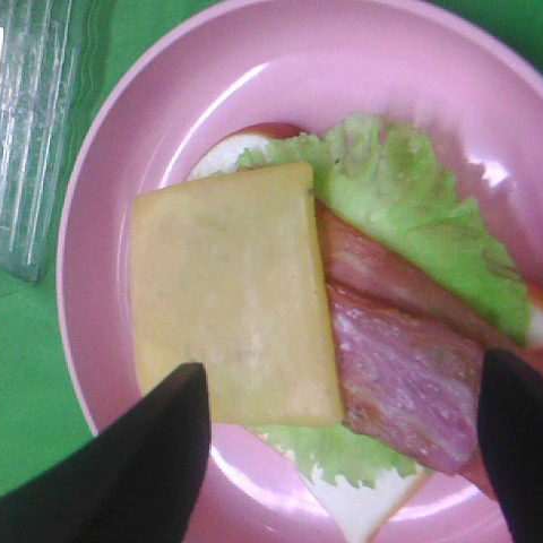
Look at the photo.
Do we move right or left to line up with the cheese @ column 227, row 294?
left
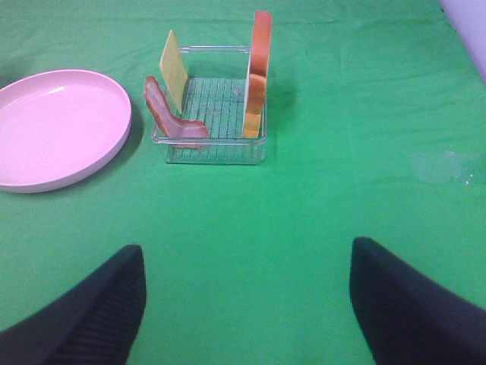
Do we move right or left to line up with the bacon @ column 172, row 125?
left
